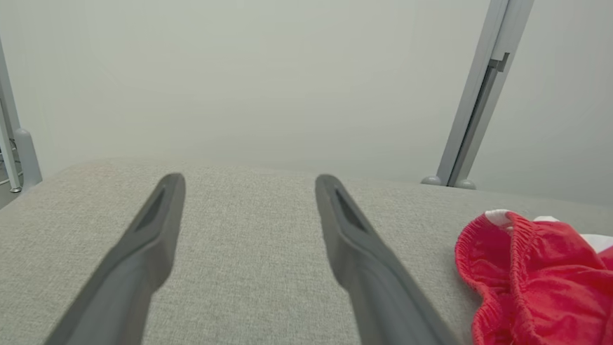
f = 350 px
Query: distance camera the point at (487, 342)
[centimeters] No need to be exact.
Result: 22 cm from the camera.
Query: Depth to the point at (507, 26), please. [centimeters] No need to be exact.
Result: The camera is 64 cm from the point at (507, 26).
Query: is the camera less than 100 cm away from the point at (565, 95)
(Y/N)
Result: Y
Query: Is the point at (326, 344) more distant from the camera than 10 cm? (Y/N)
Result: Y
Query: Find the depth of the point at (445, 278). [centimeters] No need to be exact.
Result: Around 30 cm.
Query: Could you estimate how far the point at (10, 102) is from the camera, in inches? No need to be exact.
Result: 29 in from the camera.
